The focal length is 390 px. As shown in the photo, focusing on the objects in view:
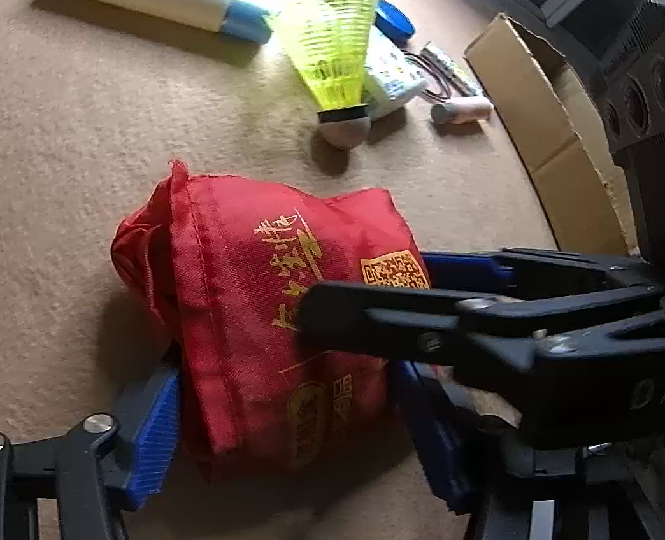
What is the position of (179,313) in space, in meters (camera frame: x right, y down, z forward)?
(-0.039, 0.012, 0.096)

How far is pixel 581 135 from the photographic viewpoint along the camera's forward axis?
40.1 cm

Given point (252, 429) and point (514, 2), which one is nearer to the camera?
point (252, 429)

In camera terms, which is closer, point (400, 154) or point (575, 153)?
point (400, 154)

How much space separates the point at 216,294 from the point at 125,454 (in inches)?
1.89

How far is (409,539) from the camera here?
15.2 centimetres

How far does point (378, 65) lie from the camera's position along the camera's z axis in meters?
0.21

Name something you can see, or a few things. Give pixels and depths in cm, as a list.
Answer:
- red fabric pouch (268, 318): 10.5 cm
- cardboard box (548, 127): 29.4 cm

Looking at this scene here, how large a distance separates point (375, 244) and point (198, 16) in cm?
16.5

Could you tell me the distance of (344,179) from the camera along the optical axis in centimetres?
20.4

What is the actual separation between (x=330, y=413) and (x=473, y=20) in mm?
558

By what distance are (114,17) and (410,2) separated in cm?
32.6

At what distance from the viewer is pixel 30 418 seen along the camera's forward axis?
0.318 ft

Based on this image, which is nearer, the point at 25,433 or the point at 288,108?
the point at 25,433

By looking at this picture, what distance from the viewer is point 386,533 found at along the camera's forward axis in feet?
0.49

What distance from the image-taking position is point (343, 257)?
0.12m

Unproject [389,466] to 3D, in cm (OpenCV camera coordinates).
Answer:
(2.7, 8.9, 16.0)

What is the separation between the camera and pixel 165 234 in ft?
0.34
